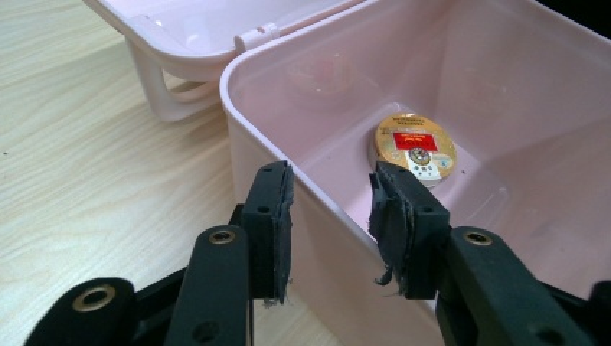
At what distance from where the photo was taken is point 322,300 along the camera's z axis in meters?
0.18

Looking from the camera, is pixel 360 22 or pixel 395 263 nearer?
pixel 395 263

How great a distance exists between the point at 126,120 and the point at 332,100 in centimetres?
17.2

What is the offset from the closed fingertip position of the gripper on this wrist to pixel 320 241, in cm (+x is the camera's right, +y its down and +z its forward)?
(-0.3, 2.1, 1.7)

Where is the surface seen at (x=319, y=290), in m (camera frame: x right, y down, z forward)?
(0.008, 0.065, 0.174)

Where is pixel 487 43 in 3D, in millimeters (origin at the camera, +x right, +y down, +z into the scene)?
(140, -100, 239)

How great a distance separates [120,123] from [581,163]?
0.36 m

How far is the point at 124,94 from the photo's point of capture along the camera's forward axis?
0.27 m

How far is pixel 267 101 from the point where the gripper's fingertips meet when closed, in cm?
9.5

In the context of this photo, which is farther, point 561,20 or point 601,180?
point 601,180

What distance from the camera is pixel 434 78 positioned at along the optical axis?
285 millimetres

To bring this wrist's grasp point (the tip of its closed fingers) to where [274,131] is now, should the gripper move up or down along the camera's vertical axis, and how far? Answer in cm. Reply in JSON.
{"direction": "up", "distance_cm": 3.5}

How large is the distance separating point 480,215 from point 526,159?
6.0cm

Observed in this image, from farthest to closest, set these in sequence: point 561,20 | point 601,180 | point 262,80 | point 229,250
point 601,180, point 561,20, point 262,80, point 229,250

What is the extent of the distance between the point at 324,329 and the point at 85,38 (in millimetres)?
343

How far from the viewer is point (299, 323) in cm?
19.7

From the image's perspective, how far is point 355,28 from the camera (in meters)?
0.20

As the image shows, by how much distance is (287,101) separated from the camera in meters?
0.20

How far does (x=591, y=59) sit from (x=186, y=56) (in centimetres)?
24.7

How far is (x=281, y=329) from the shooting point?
7.63 inches

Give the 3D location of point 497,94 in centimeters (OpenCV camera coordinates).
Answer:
(15.6, -6.4, 25.1)

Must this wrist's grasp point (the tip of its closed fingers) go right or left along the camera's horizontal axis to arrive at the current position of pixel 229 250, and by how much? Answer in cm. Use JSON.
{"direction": "left", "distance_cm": 2.6}

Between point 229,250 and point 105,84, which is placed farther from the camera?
point 105,84

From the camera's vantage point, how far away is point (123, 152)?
244 millimetres

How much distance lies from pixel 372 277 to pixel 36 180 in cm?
24.5

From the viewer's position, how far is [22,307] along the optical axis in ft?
0.59

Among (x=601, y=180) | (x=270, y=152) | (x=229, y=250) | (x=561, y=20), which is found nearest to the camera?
(x=229, y=250)
